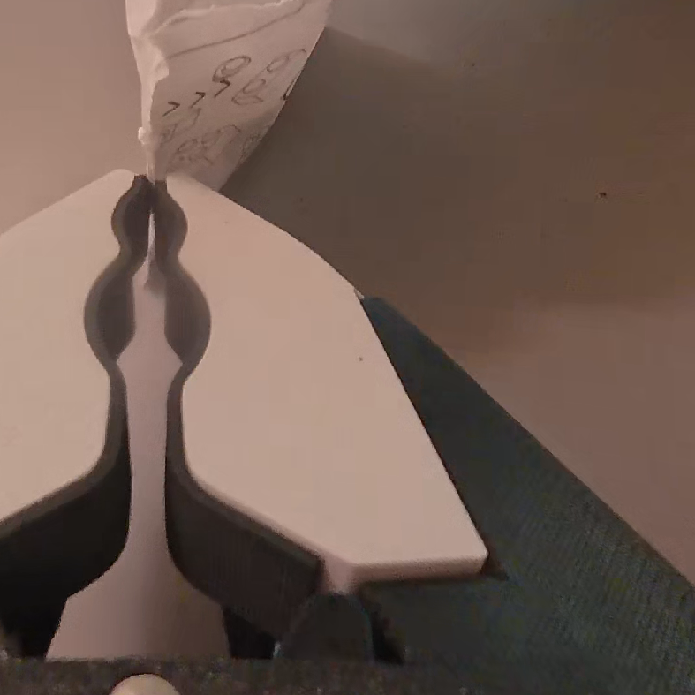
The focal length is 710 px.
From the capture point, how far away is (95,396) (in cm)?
7.6

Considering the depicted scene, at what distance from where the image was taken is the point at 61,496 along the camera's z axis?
0.066m

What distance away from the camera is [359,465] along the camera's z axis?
0.257 feet

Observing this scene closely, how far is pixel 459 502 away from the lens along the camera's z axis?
78mm

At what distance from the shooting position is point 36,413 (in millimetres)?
73
